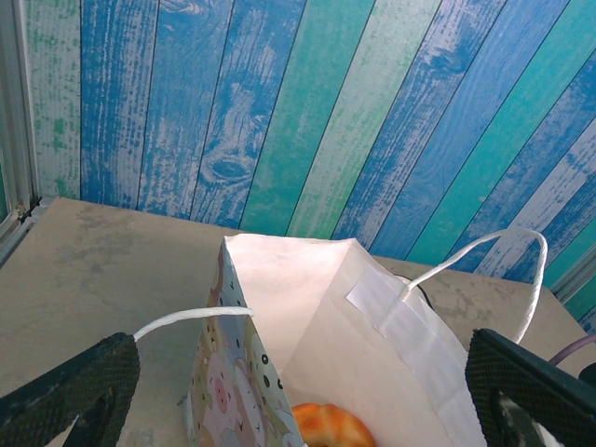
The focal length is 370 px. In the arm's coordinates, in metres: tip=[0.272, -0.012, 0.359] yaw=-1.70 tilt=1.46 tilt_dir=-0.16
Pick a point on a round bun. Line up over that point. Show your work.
Round bun: pixel (326, 426)
Going straight down, the gripper lands: below the picture
Error right in the picture ≈ 0.097 m
Error up in the picture ≈ 0.106 m
Picture right, in the arm's axes = (cos(yaw), sin(yaw)) = (cos(-1.70), sin(-1.70)) = (-0.129, -0.992)
Picture up, in the arm's axes = (-sin(yaw), cos(yaw)) = (0.992, -0.129)
Move = error right × picture right + error up × picture up = 0.097 × (-0.129, -0.992) + 0.106 × (0.992, -0.129) = (0.093, -0.110) m
Target = tip + move = (0.272, -0.012) + (0.093, -0.110) = (0.365, -0.122) m
Distance to move = √(0.093² + (-0.110)²) = 0.144 m
Lined up to begin with (within 0.02 m)? 0.144 ≥ 0.02, so no
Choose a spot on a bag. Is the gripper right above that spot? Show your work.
Bag: pixel (355, 340)
Going straight down, the gripper lands: below the picture
Error right in the picture ≈ 0.101 m
Error up in the picture ≈ 0.150 m
Picture right, in the arm's axes = (cos(yaw), sin(yaw)) = (cos(-1.70), sin(-1.70)) = (-0.129, -0.992)
Picture up, in the arm's axes = (-sin(yaw), cos(yaw)) = (0.992, -0.129)
Move = error right × picture right + error up × picture up = 0.101 × (-0.129, -0.992) + 0.150 × (0.992, -0.129) = (0.136, -0.120) m
Target = tip + move = (0.272, -0.012) + (0.136, -0.120) = (0.408, -0.132) m
Distance to move = √(0.136² + (-0.120)²) = 0.181 m
Lined up (within 0.02 m)? 0.181 ≥ 0.02, so no
